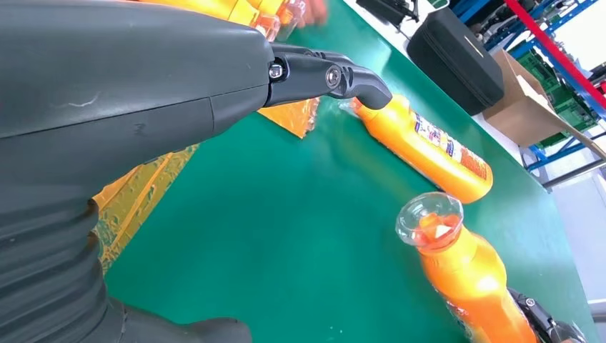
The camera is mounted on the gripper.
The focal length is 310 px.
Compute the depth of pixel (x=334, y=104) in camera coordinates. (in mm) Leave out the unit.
456

